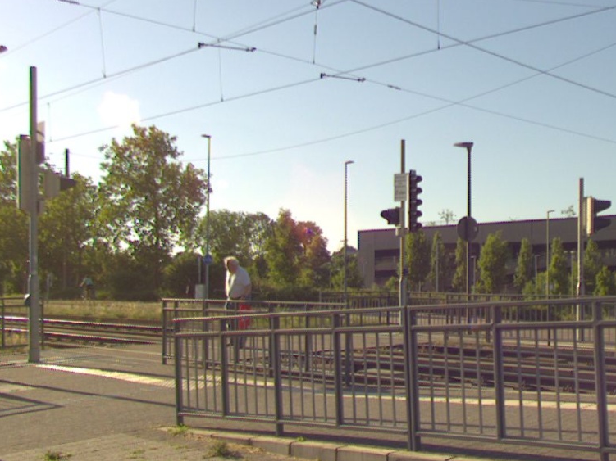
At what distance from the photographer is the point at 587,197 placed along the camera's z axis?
16783 millimetres

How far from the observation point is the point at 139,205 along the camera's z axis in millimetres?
53130

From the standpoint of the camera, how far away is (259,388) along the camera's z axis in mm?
9534

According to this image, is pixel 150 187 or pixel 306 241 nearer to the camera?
pixel 150 187

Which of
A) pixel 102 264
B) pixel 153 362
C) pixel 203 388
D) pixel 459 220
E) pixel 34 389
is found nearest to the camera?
pixel 203 388

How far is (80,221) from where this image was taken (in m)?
77.5

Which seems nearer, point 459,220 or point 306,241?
point 459,220

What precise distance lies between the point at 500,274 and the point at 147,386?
53008 millimetres

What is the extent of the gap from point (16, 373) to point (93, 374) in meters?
1.23

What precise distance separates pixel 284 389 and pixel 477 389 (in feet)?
7.47

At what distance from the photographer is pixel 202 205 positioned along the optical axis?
184ft

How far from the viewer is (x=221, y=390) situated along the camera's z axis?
9.71 meters

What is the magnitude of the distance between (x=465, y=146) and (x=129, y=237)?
129 feet

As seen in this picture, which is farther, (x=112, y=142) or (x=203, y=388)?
(x=112, y=142)

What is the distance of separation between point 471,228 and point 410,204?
5.34 feet

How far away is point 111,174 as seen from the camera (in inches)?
2115

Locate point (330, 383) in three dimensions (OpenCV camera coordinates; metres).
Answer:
(0.31, 2.03, 11.07)

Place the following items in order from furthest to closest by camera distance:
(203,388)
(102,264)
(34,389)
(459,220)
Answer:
(102,264)
(459,220)
(34,389)
(203,388)

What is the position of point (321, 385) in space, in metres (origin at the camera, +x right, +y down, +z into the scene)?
(0.17, 1.80, 9.70)

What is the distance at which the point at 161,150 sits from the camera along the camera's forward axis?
5449 centimetres

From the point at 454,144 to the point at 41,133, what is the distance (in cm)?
965

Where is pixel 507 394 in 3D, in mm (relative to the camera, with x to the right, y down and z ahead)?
(2270, 1821, 9089)

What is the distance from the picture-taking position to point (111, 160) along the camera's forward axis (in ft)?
178
